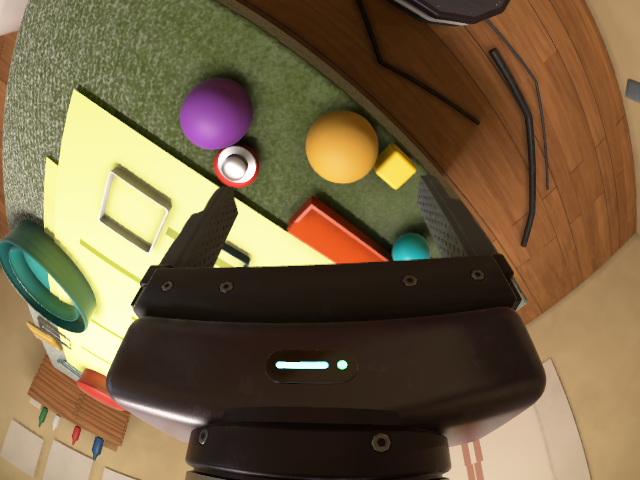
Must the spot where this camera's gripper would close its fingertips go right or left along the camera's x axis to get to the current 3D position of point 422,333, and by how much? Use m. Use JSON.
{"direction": "right", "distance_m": 0.020}

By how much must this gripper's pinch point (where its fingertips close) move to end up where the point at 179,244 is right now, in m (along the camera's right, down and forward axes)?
(-0.066, 0.030, -0.047)

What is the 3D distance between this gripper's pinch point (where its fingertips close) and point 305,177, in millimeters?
254

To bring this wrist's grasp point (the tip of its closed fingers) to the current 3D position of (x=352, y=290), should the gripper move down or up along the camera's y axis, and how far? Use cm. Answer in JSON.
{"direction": "down", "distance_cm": 4.0}

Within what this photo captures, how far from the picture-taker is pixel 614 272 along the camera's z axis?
1479 millimetres

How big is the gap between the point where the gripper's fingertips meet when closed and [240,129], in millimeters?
225

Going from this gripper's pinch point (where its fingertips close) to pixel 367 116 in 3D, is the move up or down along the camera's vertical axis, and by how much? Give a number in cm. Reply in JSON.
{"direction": "up", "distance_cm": 14.0}

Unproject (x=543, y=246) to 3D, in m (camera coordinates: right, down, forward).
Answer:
(1.541, 0.045, 1.484)

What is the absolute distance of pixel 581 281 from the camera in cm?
173.7

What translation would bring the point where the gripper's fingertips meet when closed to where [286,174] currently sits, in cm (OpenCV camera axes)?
(-5.3, -7.0, 24.2)

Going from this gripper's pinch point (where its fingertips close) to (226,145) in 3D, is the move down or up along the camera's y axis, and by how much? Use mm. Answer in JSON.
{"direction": "up", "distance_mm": 96}

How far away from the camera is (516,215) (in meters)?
1.342

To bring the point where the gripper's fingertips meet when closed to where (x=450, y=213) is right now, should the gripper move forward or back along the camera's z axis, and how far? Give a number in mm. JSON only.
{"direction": "back", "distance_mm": 44}

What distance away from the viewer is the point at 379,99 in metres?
1.018

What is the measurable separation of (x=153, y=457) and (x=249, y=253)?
11.074 ft

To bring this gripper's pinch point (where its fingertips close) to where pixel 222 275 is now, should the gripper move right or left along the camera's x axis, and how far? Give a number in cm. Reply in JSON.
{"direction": "left", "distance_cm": 3.2}

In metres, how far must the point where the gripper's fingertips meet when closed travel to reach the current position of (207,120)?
0.219

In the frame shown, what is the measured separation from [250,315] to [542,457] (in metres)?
2.745

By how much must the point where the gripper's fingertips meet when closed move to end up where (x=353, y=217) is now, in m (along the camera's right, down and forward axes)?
(0.051, -0.009, 0.288)

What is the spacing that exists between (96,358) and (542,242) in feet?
8.684
